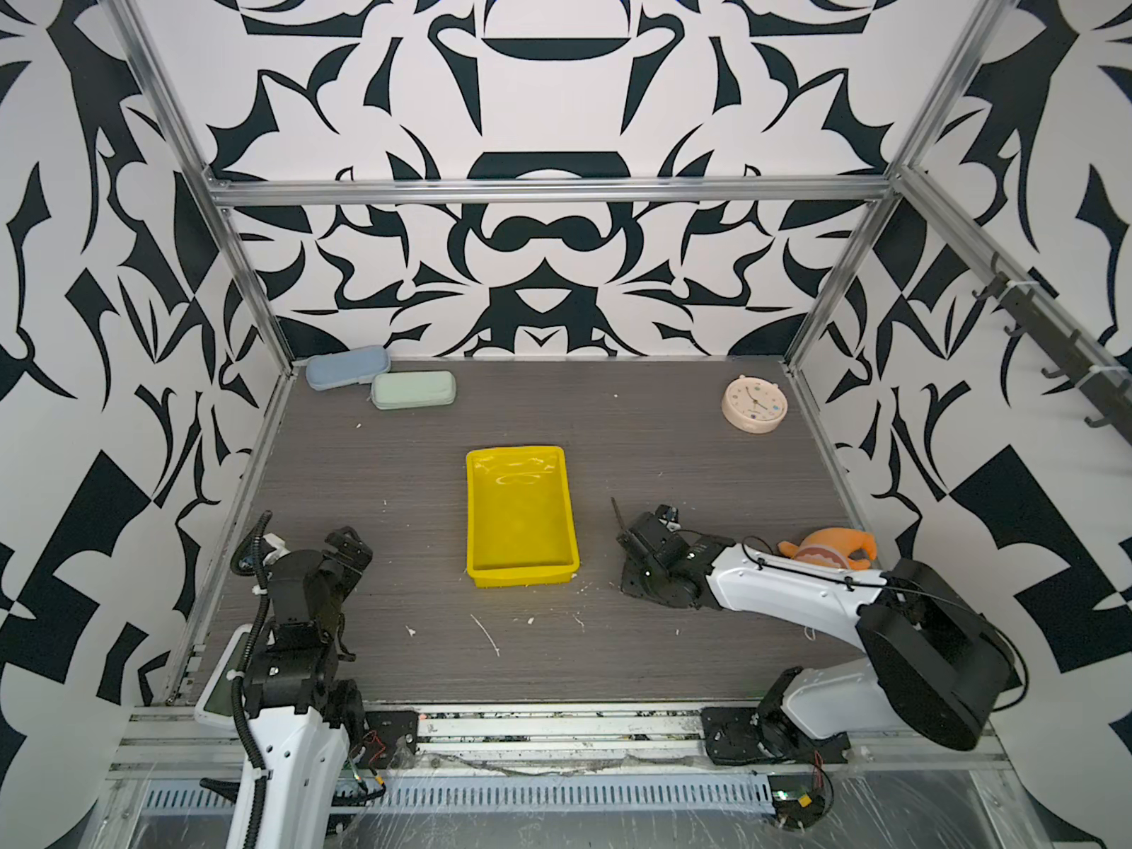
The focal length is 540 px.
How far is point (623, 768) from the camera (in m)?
0.73
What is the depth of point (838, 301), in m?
1.12
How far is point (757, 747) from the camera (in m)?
0.74
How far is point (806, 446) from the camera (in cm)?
111.9
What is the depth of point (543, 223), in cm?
102.9
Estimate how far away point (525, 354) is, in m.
1.27
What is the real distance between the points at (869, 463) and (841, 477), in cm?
8.2
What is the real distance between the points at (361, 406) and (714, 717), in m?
0.86
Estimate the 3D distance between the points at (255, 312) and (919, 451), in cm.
128.3
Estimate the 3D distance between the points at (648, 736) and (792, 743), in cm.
19.2
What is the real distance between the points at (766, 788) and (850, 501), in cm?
56.8
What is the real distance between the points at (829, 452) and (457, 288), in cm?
86.1
